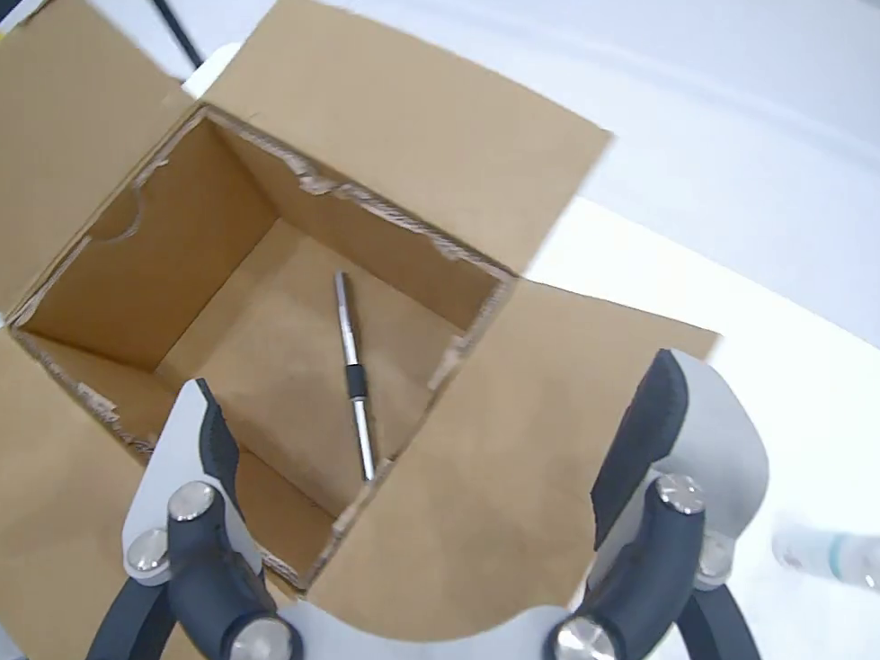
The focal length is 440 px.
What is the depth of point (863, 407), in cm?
38.5
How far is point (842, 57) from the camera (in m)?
1.25
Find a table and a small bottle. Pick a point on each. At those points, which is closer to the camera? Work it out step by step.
Table: at (825, 402), depth ≈ 38.9 cm
Small bottle: at (844, 555), depth ≈ 29.5 cm
Depths: 29.5 < 38.9
Answer: small bottle
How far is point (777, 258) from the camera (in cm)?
108.8
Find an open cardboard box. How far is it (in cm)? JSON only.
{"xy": [412, 97], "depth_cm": 31.8}
